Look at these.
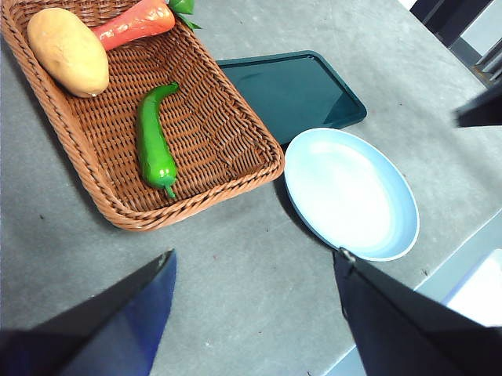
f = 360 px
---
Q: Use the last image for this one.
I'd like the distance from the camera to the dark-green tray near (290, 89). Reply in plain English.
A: 0.551 m or so.
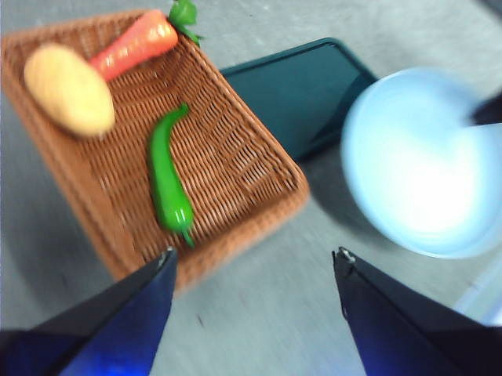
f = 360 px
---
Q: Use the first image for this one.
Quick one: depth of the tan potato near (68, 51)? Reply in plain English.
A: Depth: 0.335 m.
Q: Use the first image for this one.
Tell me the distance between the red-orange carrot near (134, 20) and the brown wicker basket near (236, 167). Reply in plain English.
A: About 0.202 m.
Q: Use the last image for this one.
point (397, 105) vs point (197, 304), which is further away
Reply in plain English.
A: The more distant is point (397, 105).
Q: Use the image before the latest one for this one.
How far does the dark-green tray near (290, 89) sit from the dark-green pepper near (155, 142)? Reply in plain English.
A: ~0.275 m
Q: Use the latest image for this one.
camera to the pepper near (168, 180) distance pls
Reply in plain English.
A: It's 0.333 m away.
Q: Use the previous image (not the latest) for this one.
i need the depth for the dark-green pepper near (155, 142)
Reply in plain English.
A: The dark-green pepper near (155, 142) sits about 0.348 m away.
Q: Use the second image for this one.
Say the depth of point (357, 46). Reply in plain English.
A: Roughly 0.596 m.
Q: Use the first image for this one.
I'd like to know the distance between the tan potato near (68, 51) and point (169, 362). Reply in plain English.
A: Around 0.294 m.
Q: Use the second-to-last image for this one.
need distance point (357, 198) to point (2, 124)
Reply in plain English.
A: Close to 0.411 m.
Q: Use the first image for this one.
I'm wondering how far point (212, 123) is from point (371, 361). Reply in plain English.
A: They're about 0.349 m apart.
